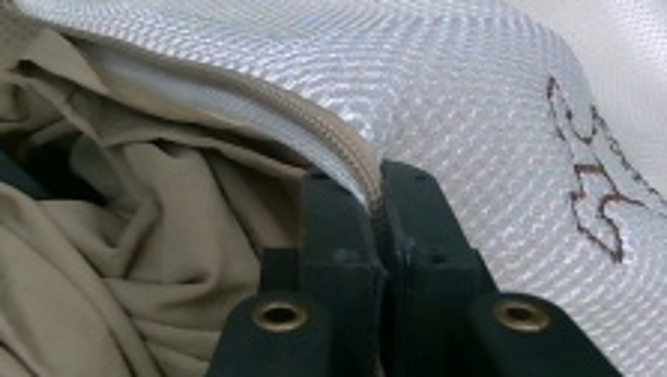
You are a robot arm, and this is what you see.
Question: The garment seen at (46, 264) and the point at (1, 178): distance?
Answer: Roughly 1.1 in in a straight line.

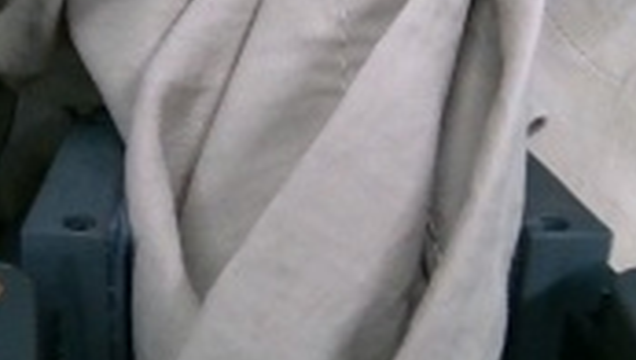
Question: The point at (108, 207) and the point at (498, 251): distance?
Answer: Roughly 1.4 in in a straight line.

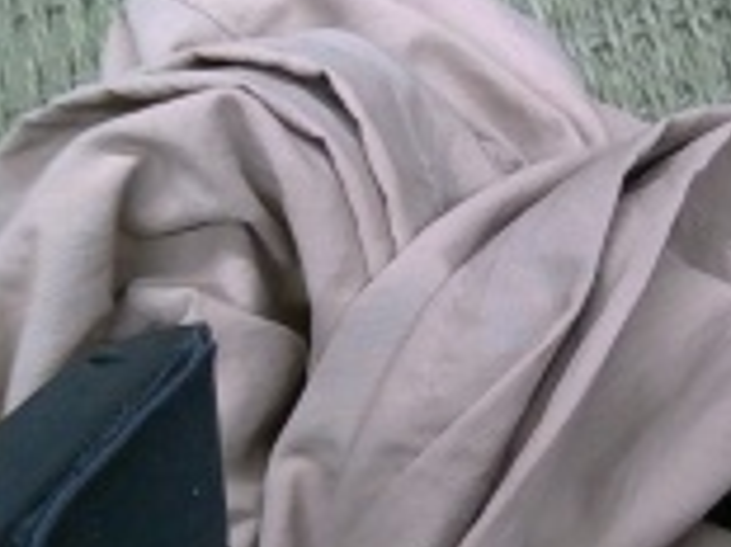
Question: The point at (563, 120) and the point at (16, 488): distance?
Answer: Roughly 5.6 in in a straight line.

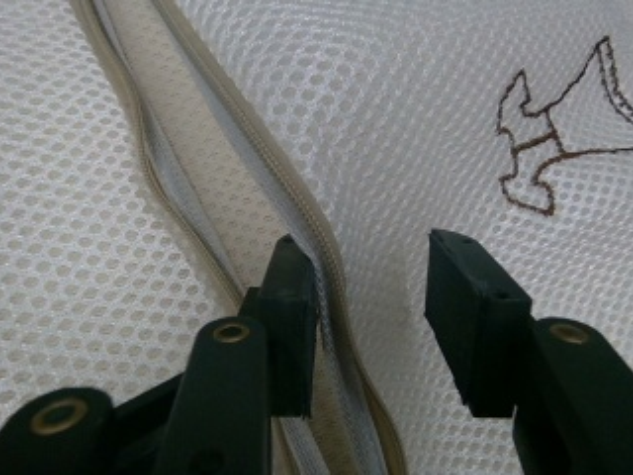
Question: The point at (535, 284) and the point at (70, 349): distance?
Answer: Roughly 5.1 in in a straight line.

